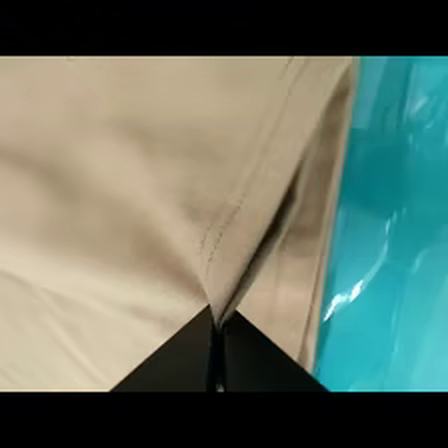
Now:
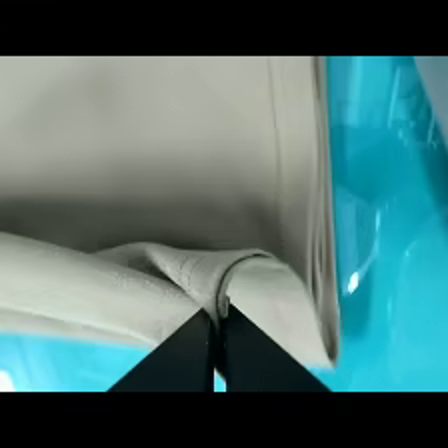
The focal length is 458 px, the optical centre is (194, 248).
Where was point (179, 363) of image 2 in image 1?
on the gripper
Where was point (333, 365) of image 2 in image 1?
out of view
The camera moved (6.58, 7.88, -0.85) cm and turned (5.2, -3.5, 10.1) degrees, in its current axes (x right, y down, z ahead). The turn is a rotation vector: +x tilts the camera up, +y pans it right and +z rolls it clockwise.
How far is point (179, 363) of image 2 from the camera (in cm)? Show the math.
In image 1: it moves with the camera, so can't triangulate
Estimated depth ≈ 11.5 cm
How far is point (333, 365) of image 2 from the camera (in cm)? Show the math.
In image 1: out of view, so can't triangulate
Estimated depth ≈ 25.5 cm
